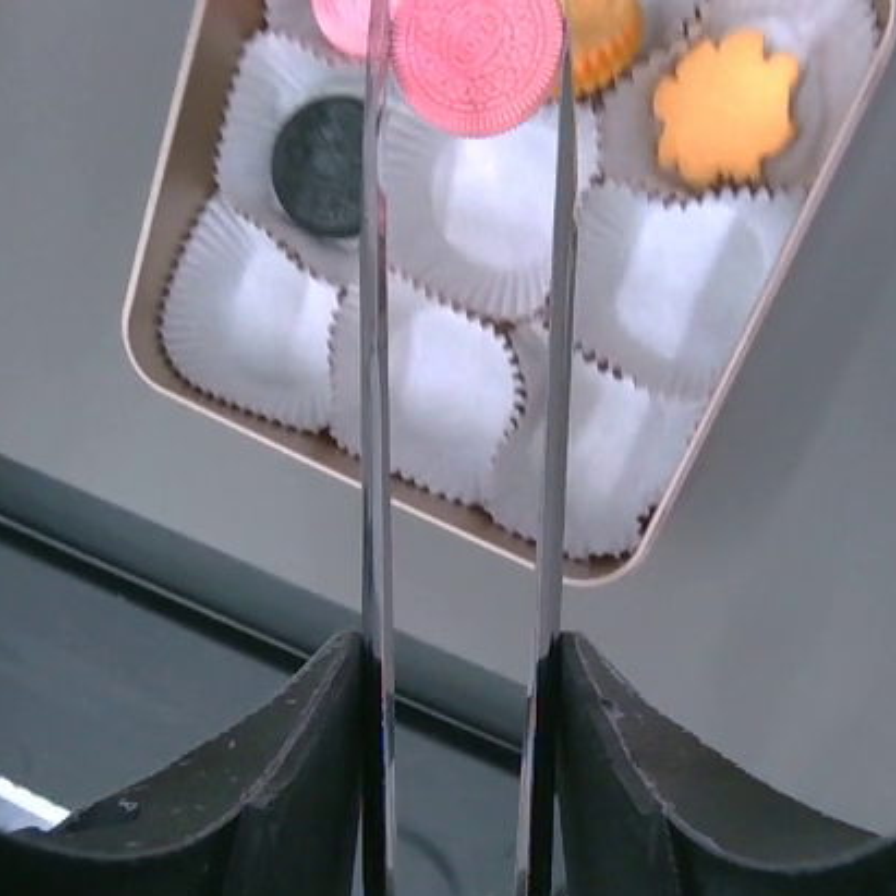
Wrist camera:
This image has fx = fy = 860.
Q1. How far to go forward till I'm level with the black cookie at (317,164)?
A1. 20.1 centimetres

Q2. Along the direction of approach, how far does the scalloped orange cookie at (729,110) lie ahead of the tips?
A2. 17.7 centimetres

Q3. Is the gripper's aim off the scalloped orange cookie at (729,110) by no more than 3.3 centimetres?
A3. no

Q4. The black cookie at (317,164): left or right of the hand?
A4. left

